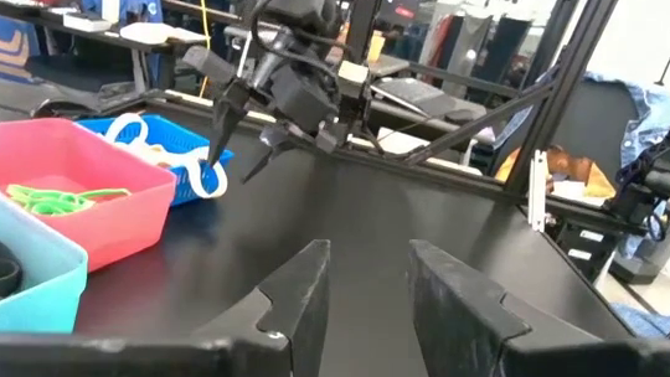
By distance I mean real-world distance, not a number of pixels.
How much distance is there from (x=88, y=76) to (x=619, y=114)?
263.6 centimetres

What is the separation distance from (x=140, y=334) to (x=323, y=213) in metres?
0.287

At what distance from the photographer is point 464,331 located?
70 millimetres

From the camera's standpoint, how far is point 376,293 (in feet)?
1.321

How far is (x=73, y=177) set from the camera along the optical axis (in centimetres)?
45.1

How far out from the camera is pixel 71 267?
257 millimetres

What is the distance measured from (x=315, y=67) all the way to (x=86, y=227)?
0.833 feet

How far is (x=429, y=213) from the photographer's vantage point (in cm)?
62.4

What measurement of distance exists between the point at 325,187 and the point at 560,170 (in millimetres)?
1215

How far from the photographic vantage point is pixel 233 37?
3.630 feet

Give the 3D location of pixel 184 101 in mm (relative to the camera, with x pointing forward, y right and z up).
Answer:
(797, -301, 174)

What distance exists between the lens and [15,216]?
276mm

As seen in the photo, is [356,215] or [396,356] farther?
[356,215]

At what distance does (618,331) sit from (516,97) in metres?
0.423

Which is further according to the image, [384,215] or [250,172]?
[384,215]

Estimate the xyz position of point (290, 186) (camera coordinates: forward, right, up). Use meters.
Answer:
(0.589, -0.065, 0.003)

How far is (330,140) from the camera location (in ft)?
1.511

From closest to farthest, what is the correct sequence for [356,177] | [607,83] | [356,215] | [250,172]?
[250,172]
[356,215]
[356,177]
[607,83]

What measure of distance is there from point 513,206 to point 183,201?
1.921 ft

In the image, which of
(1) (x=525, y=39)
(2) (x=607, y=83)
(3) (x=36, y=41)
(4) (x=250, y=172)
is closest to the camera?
(4) (x=250, y=172)

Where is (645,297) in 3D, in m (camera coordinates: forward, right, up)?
(2.341, 1.821, -0.636)

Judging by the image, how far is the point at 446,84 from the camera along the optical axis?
11.513 feet

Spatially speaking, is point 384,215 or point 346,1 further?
point 384,215
